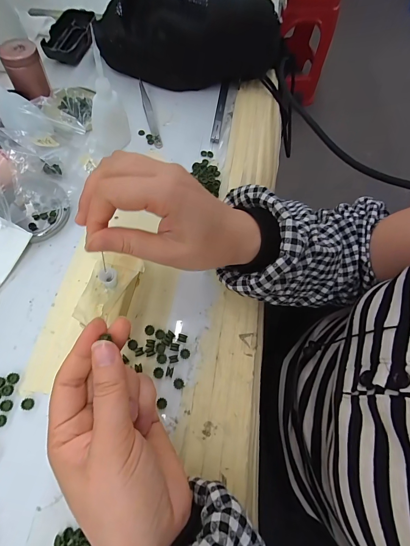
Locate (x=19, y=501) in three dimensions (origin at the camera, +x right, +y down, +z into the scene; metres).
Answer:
(-0.136, 0.166, 0.209)

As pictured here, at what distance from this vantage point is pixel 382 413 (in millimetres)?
212

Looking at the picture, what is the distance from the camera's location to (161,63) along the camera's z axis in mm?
383

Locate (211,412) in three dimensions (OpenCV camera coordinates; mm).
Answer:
(3, 115, 249)

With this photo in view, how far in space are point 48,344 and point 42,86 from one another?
326mm

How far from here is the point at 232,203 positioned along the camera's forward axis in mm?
279

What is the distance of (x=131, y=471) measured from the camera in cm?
14.9

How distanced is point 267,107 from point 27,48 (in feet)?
1.012

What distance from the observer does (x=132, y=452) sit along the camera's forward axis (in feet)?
0.510

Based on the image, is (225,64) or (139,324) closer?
(139,324)

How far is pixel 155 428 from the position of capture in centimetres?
20.0

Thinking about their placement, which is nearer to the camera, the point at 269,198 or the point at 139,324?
the point at 269,198

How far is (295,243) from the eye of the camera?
0.231 meters

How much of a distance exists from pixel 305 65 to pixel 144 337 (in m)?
2.015

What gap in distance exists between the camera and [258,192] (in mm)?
255

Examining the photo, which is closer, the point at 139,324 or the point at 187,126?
the point at 139,324

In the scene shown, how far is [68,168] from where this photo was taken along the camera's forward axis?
322mm

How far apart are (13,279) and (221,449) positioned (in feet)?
0.792

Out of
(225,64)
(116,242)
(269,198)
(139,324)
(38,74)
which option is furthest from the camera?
(225,64)

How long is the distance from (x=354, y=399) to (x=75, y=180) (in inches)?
13.42

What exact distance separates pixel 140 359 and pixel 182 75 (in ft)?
1.249

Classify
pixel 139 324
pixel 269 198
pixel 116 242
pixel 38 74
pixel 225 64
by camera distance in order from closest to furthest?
pixel 116 242 < pixel 269 198 < pixel 139 324 < pixel 38 74 < pixel 225 64

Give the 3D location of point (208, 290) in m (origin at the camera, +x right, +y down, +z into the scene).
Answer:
(0.001, 0.017, 0.288)
